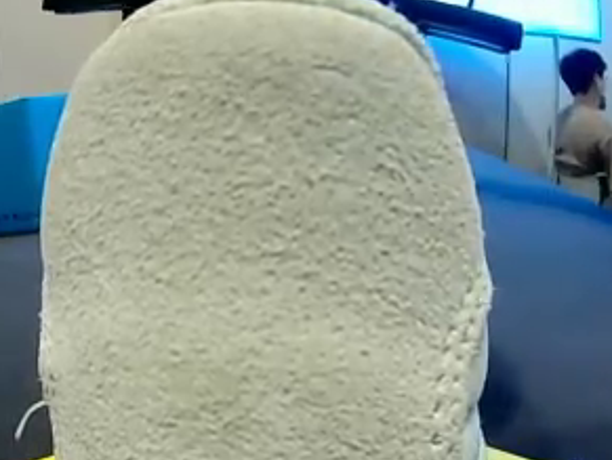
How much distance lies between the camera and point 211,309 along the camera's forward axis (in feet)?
0.156

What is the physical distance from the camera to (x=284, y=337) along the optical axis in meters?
0.047

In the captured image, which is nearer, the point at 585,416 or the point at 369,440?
the point at 369,440

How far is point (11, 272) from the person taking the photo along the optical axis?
301 millimetres

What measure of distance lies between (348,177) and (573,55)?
2125 mm

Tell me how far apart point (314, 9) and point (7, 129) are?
1.448ft

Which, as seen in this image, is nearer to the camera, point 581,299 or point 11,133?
point 581,299

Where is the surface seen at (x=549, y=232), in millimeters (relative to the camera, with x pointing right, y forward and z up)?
(226, 369, 3)

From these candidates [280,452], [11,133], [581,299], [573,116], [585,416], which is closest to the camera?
[280,452]

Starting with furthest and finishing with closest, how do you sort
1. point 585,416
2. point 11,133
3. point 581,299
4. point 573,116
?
point 573,116, point 11,133, point 581,299, point 585,416

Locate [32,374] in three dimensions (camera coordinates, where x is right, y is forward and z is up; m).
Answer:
(-0.130, 0.174, -0.066)

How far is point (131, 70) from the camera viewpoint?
0.050 meters

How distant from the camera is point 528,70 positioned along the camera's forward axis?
186.5 centimetres

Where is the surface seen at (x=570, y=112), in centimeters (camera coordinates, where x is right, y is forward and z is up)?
(118.3, 169.5, 55.3)

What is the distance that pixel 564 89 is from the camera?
1.780 m

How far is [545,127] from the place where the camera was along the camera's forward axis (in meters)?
1.905

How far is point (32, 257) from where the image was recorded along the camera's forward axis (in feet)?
1.097

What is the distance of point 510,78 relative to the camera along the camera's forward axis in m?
1.943

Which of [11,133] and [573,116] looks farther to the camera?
[573,116]

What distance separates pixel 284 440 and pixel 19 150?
17.61 inches

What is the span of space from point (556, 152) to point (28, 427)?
7.043ft

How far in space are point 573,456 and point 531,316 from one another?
0.110 meters

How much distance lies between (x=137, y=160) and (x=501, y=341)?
202mm
